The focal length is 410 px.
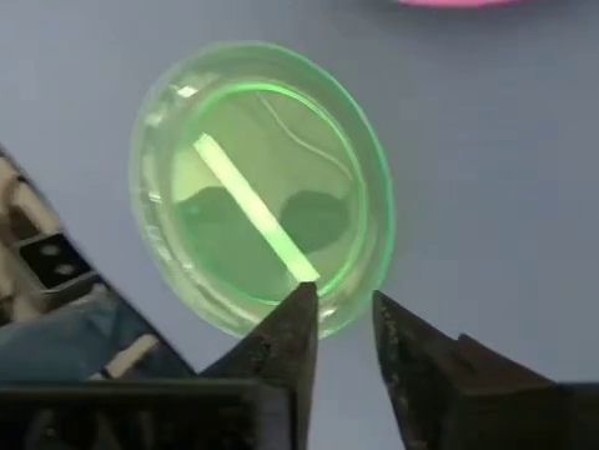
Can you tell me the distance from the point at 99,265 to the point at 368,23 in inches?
9.81

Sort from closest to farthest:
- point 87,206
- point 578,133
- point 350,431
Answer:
point 578,133 → point 350,431 → point 87,206

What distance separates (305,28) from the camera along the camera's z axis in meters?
0.185

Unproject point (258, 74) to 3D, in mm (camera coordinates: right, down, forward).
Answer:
(-20, -75, 202)

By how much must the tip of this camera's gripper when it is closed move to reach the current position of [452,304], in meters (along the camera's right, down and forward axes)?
(0.061, 0.018, 0.080)

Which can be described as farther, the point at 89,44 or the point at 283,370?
the point at 89,44

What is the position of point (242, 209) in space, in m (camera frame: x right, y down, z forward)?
(-0.032, -0.009, 0.229)

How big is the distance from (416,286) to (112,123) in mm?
211

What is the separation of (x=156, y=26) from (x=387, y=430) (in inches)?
10.19

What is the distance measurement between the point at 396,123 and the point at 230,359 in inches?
5.56

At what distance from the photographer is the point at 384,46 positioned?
0.171m

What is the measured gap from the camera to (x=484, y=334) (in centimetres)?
18.5

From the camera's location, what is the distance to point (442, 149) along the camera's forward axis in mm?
172

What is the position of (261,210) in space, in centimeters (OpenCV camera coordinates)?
(-2.1, -0.8, 22.4)

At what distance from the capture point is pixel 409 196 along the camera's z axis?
18.4 cm

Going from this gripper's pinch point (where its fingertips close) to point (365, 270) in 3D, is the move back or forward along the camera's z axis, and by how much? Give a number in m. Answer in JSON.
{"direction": "forward", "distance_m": 0.096}

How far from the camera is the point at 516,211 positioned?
0.541 ft

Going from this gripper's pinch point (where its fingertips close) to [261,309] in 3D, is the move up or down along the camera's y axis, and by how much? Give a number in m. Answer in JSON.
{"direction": "down", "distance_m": 0.031}

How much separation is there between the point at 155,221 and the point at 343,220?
133 mm

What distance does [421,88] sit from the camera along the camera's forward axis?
16.9 centimetres

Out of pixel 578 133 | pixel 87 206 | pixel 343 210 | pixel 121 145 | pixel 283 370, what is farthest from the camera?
pixel 87 206

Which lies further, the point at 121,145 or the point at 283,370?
the point at 121,145

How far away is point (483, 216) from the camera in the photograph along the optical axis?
0.172 m

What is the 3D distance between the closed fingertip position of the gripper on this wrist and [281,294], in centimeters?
12.7

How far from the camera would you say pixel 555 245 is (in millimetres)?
162

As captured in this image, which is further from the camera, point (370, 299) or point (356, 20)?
point (370, 299)

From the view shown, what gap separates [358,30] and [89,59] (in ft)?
0.585
